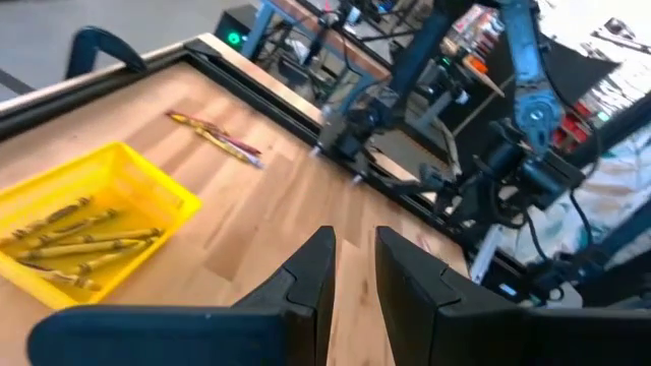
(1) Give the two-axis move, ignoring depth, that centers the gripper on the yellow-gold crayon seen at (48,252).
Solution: 10.0 in to the left and 3.8 in down
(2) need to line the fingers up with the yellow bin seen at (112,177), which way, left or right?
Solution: left
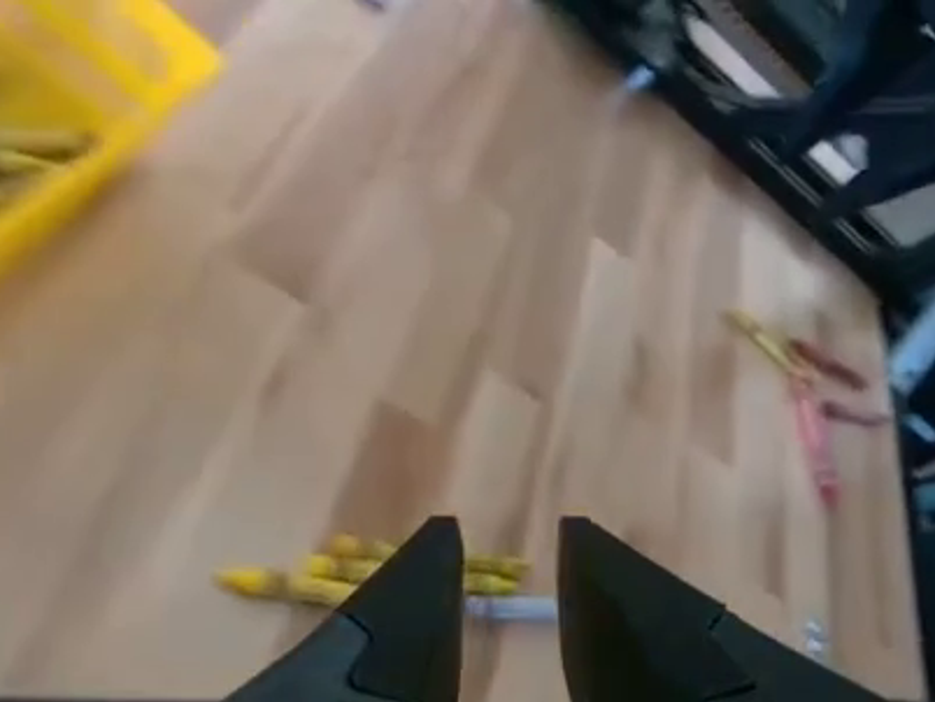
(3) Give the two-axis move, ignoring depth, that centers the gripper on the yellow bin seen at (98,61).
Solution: 5.5 in to the left and 3.5 in up
